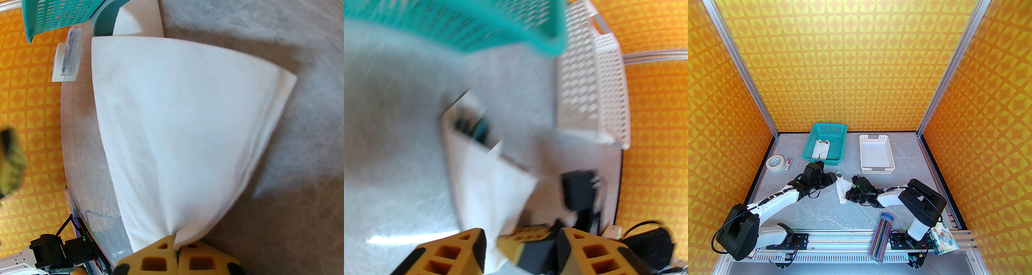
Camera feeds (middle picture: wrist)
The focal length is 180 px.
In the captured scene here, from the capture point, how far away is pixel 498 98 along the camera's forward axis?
0.21 metres

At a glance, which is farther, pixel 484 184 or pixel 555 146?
pixel 555 146

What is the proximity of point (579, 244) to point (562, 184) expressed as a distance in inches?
5.73

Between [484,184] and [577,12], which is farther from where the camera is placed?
[577,12]

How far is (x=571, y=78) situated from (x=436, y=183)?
0.793ft

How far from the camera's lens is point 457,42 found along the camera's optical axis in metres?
0.14

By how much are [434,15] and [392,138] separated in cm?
10.7

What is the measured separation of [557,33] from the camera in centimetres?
11.9

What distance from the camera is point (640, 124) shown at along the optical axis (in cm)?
59.8

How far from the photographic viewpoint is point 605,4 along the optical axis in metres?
0.36

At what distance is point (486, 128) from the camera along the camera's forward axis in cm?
19.1

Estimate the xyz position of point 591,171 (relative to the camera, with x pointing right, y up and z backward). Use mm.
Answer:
(85, -31, -193)

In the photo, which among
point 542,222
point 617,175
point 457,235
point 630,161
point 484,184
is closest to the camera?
point 457,235

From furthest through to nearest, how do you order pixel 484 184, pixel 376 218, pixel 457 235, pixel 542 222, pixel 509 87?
pixel 542 222 → pixel 509 87 → pixel 484 184 → pixel 376 218 → pixel 457 235

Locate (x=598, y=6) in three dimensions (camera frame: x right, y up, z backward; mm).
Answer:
(248, 419, -377)

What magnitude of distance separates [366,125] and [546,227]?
0.24m

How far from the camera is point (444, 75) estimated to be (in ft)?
0.53

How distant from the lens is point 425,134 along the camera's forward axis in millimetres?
152

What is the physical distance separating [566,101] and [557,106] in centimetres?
1.8

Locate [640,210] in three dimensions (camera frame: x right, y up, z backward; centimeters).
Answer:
(49.9, -27.3, -55.8)

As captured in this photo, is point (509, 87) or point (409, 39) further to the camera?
point (509, 87)

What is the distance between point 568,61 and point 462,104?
19.5 centimetres

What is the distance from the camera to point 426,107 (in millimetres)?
151
